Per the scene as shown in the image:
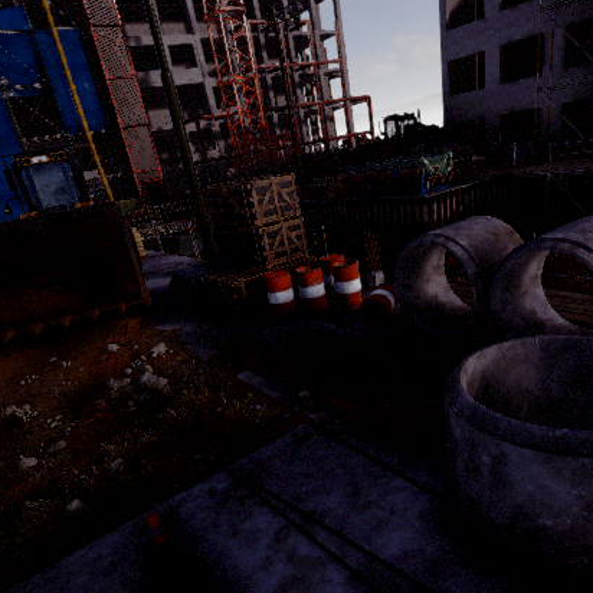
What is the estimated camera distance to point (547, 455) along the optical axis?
2771 mm

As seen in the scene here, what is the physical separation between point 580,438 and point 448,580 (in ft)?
4.91

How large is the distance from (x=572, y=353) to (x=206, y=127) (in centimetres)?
5497

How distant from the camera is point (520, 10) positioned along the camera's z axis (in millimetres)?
30623

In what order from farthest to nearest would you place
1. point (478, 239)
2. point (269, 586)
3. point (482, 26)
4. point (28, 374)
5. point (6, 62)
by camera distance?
point (6, 62)
point (482, 26)
point (28, 374)
point (478, 239)
point (269, 586)

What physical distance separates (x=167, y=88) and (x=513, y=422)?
46.0 ft

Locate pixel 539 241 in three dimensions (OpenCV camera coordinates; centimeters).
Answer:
(295, -64, 573)

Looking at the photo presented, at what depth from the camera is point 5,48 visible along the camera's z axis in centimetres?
4188

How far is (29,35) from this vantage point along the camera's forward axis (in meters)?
42.7

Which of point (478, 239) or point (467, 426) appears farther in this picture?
point (478, 239)

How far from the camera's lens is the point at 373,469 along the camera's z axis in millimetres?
4601

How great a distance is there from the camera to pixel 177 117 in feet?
47.3

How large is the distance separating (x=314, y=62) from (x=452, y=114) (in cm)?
2599

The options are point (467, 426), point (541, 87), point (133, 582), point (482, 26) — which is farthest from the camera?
point (482, 26)

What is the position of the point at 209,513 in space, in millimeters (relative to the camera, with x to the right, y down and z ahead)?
(-879, 2191, 4390)

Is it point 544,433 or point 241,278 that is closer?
point 544,433

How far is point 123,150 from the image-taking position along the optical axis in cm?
4780

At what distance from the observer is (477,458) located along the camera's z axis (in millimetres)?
3192

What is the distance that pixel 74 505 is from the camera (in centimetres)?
470

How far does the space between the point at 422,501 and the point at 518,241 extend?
182 inches

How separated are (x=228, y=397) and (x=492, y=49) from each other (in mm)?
33985

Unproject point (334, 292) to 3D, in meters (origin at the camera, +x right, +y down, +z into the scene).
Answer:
(0.85, -0.02, 10.35)

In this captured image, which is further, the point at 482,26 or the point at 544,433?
the point at 482,26
